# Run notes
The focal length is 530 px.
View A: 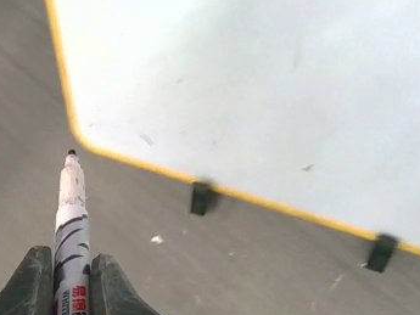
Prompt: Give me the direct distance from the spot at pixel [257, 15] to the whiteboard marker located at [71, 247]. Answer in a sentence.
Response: The whiteboard marker located at [71, 247] lies at a distance from the spot at pixel [257, 15] of about 242 millimetres.

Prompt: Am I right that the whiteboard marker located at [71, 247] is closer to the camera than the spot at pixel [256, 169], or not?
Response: Yes.

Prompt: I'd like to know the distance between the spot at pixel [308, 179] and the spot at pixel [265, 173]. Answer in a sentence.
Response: The spot at pixel [308, 179] and the spot at pixel [265, 173] sit about 31 millimetres from each other.

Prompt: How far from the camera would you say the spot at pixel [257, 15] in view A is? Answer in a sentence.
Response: Relative to the camera, the spot at pixel [257, 15] in view A sits at a depth of 343 millimetres.

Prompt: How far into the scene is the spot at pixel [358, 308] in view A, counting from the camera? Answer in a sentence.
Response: The depth of the spot at pixel [358, 308] in view A is 445 millimetres.

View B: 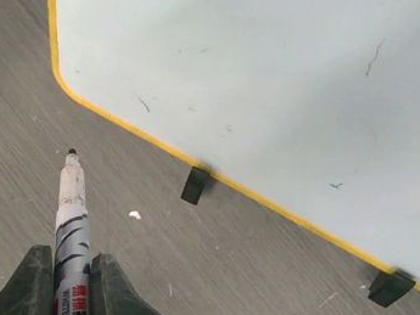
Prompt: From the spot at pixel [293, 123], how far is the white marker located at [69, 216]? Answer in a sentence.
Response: The real-world distance between the spot at pixel [293, 123] and the white marker located at [69, 216] is approximately 191 millimetres.

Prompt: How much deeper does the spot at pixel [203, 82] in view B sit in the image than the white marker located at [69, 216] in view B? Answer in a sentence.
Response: With the white marker located at [69, 216] in view B set to zero depth, the spot at pixel [203, 82] in view B sits at 177 millimetres.

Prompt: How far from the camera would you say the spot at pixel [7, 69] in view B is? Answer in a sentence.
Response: The camera is separated from the spot at pixel [7, 69] in view B by 424 millimetres.

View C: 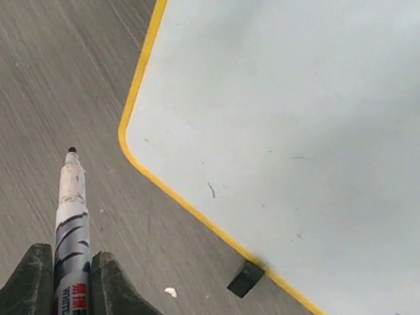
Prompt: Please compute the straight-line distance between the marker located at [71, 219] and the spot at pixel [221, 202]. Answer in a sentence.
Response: The marker located at [71, 219] and the spot at pixel [221, 202] sit about 218 millimetres from each other.

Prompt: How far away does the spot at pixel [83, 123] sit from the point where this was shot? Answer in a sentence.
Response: From the lens, the spot at pixel [83, 123] is about 417 millimetres away.

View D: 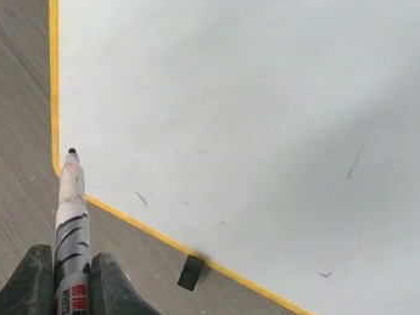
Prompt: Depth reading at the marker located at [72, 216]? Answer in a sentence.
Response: From the lens, the marker located at [72, 216] is about 148 millimetres away.

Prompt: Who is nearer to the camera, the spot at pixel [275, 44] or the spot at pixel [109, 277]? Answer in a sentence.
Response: Out of the spot at pixel [275, 44] and the spot at pixel [109, 277], closest to the camera is the spot at pixel [109, 277].

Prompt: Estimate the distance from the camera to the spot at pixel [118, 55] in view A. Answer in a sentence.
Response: Judging by eye, the spot at pixel [118, 55] in view A is 405 millimetres from the camera.

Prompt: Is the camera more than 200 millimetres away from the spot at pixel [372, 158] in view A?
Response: Yes.

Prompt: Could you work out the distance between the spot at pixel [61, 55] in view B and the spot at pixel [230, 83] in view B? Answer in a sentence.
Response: The 3D distance between the spot at pixel [61, 55] in view B and the spot at pixel [230, 83] in view B comes to 131 millimetres.

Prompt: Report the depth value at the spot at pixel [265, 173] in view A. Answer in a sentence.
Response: Judging by eye, the spot at pixel [265, 173] in view A is 420 millimetres from the camera.

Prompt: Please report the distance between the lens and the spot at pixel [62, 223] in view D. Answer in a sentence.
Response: Relative to the camera, the spot at pixel [62, 223] in view D sits at a depth of 147 millimetres.

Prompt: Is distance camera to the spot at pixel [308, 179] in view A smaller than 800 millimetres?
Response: Yes.

